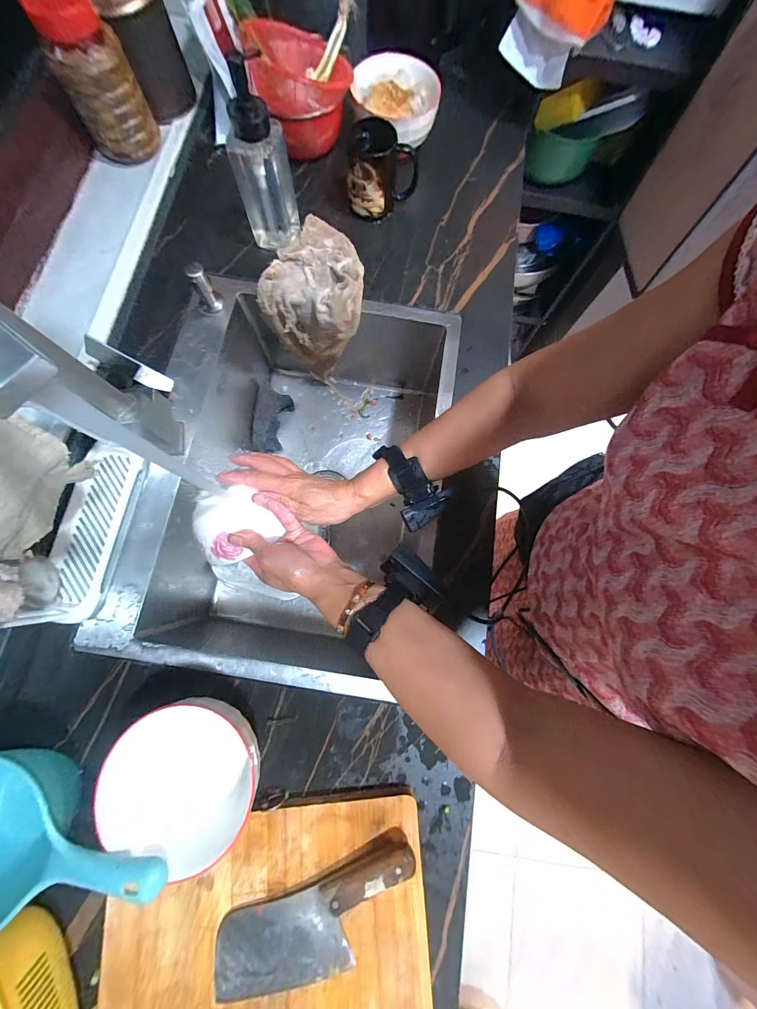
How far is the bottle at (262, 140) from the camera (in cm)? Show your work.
Opposite edges: (233, 51), (278, 250)
Real span: about 29.7 cm
Span in pixels = sqrt((278 - 233)^2 + (250 - 51)^2) = 204 px
Focal length: about 330 px
Depth = focal length * real span / span in pixels = 330 * 29.7 / 204 = 48.0 cm
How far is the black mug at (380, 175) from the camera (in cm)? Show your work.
Opposite edges: (378, 117), (378, 221)
Real span: about 17.3 cm
Span in pixels = 221 - 117 = 104 px
Depth = focal length * real span / span in pixels = 330 * 17.3 / 104 = 54.9 cm
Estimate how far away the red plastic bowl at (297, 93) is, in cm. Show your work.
Opposite edges: (250, 17), (327, 154)
Real span: about 26.5 cm
Span in pixels = sqrt((327 - 250)^2 + (154 - 17)^2) = 157 px
Depth = focal length * real span / span in pixels = 330 * 26.5 / 157 = 55.7 cm
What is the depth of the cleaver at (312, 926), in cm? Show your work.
Opposite edges: (214, 977), (414, 874)
Real span: about 23.2 cm
Span in pixels = sqrt((414 - 214)^2 + (977 - 874)^2) = 225 px
Depth = focal length * real span / span in pixels = 330 * 23.2 / 225 = 34.0 cm
